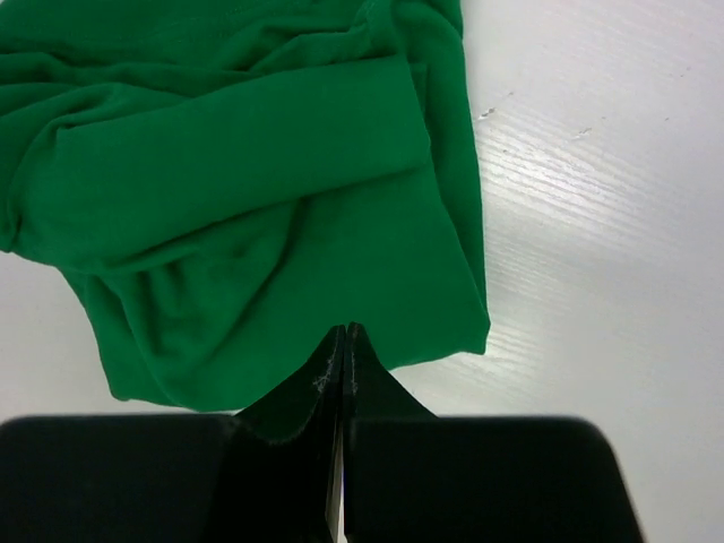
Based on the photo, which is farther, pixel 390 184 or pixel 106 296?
pixel 106 296

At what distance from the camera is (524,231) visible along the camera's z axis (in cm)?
22.2

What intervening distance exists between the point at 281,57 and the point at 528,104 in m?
0.114

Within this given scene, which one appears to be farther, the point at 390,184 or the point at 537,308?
the point at 537,308

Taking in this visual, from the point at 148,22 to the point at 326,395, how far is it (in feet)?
0.685

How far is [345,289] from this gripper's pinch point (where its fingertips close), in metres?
0.060

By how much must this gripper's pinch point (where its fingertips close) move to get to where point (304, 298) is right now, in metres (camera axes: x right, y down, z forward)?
(-0.023, -0.008, 0.062)

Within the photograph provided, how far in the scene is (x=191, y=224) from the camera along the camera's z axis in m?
0.183

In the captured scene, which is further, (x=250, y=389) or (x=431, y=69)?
(x=250, y=389)

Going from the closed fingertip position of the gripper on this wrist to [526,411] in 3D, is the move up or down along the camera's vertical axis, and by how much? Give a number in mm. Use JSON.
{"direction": "down", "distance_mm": 59}

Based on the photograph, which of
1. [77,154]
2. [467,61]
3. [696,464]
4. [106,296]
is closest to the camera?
[77,154]

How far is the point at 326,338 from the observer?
0.422 feet

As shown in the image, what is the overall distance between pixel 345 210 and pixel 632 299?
0.501 ft

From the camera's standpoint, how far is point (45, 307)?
0.272 m

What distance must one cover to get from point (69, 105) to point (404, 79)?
0.477 ft

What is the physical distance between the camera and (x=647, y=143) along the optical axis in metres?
0.203

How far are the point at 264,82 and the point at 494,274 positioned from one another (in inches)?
5.59

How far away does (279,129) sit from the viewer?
175 mm

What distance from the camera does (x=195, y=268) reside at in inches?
7.99

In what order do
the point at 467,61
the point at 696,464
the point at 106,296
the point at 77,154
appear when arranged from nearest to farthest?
1. the point at 77,154
2. the point at 467,61
3. the point at 106,296
4. the point at 696,464

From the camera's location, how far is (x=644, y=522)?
269 millimetres

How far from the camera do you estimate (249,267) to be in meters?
0.201

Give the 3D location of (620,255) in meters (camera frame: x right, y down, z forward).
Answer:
(0.127, -0.010, 0.219)

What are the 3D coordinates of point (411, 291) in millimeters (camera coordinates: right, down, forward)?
(22, 8, 207)

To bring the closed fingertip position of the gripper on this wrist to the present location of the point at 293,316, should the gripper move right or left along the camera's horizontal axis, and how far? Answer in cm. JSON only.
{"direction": "left", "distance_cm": 2.8}

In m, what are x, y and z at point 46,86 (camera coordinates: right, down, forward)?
(-0.144, -0.086, 0.201)

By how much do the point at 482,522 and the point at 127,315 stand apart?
0.717ft
